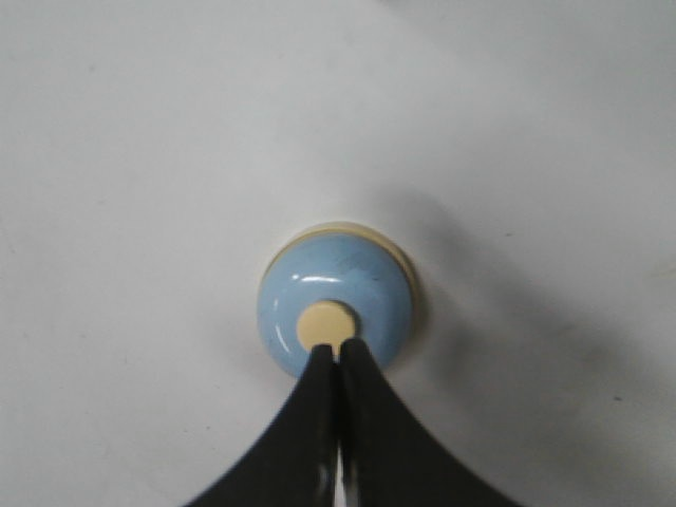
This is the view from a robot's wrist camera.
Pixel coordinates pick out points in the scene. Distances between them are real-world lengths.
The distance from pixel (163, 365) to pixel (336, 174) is 0.108 m.
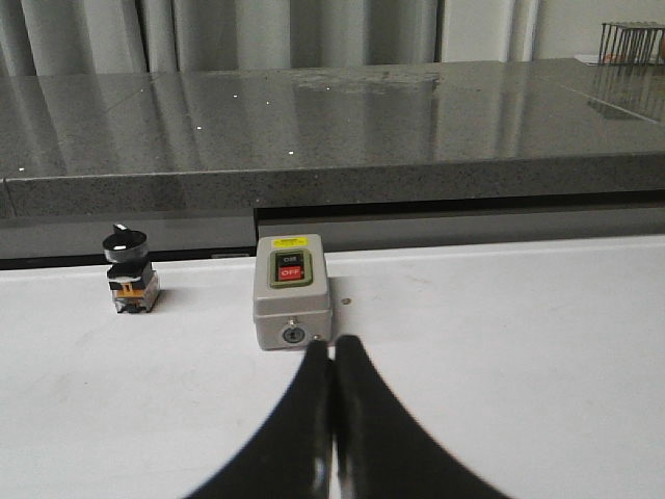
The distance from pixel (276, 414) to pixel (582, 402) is 0.327 m.
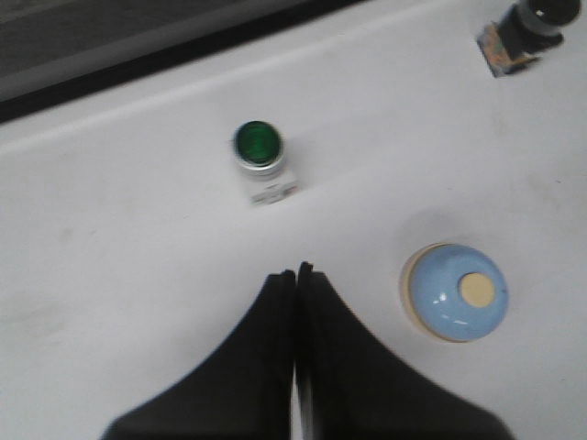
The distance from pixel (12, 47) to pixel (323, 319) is 0.225 m.
